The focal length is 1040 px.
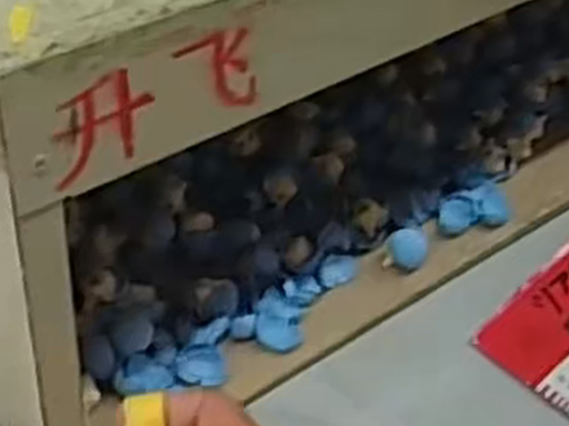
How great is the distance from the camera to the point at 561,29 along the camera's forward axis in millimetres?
842

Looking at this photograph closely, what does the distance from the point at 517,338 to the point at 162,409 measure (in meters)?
0.245

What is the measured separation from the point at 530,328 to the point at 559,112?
0.647ft

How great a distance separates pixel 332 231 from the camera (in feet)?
2.162

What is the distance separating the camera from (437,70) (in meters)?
0.795

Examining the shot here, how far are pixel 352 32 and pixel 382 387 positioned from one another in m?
0.232

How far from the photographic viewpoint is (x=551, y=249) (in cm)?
68.3

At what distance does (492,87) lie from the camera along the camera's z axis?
30.68 inches

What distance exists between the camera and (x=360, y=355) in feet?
2.070

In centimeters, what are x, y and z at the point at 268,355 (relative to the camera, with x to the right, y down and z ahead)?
(-0.9, 8.3, 62.1)

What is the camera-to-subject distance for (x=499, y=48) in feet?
2.628

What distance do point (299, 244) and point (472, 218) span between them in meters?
0.120

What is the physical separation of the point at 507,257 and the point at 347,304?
11.6 cm

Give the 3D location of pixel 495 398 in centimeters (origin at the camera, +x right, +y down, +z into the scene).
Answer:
(12.1, 10.5, 60.7)

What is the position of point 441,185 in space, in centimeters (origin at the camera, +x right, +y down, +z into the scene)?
(10.6, -1.9, 70.1)

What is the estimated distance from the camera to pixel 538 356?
2.071ft

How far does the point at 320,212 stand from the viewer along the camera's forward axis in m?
0.686
